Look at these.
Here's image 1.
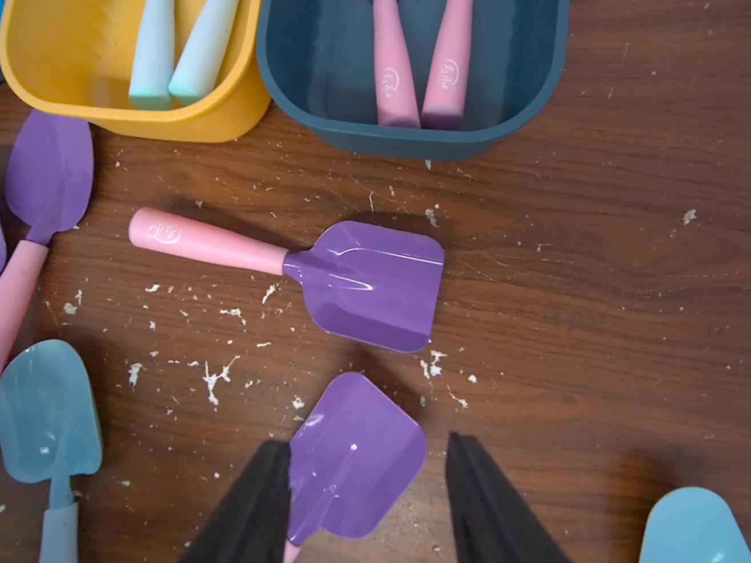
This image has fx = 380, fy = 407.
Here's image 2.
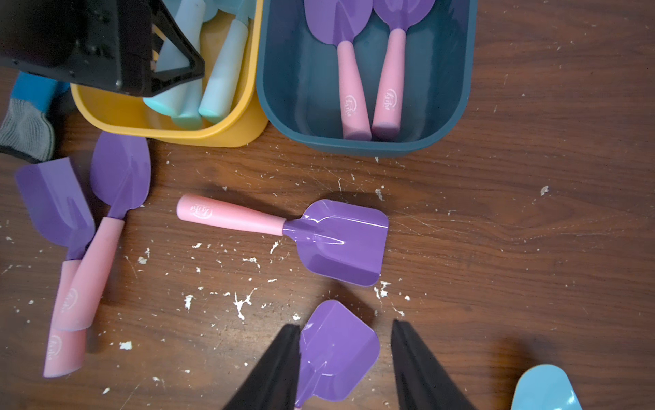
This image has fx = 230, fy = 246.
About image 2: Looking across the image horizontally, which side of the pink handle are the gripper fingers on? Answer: Right.
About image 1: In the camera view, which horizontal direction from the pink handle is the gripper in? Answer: Right.
